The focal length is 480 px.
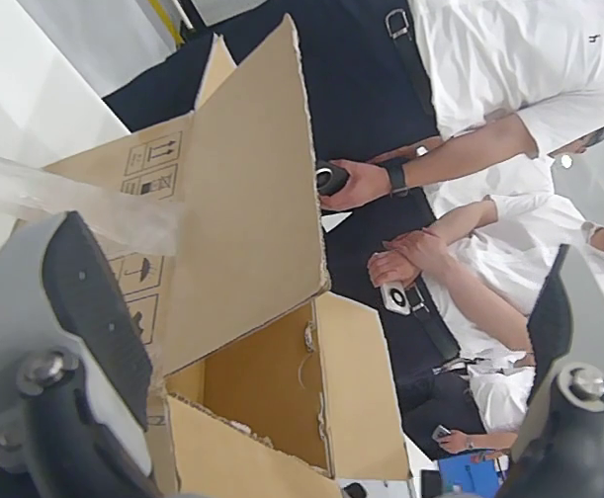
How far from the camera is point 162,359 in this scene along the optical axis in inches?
10.07

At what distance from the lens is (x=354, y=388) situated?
57.3cm

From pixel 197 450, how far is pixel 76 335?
198 millimetres

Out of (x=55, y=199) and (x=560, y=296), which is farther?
(x=55, y=199)

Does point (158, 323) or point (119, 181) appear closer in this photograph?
point (158, 323)

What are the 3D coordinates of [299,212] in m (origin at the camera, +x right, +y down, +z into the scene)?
(-0.001, -0.018, 0.229)

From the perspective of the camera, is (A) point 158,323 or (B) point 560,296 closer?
(B) point 560,296

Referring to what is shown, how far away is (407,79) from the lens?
944 millimetres

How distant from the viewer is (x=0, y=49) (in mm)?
421

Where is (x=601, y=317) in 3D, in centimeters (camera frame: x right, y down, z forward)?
(6.1, 1.4, 9.4)

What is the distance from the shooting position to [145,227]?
292 mm

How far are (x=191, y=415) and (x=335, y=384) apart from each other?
1.011 ft

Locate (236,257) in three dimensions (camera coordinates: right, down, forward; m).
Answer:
(-0.034, 0.004, 0.254)

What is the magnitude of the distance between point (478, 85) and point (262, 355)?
0.713m

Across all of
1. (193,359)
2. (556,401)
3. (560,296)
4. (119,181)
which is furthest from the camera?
(119,181)

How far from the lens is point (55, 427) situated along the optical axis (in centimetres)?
7.1

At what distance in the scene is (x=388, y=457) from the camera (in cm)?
54.8

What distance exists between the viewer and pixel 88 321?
0.096 metres

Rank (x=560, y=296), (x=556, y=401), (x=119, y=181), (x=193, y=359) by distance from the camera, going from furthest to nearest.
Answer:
(x=119, y=181), (x=193, y=359), (x=560, y=296), (x=556, y=401)

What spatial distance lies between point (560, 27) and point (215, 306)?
974 mm

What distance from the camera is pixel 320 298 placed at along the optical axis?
61.6 cm

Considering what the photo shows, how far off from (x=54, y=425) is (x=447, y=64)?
99.7 centimetres

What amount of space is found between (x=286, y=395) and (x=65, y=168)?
13.16 inches
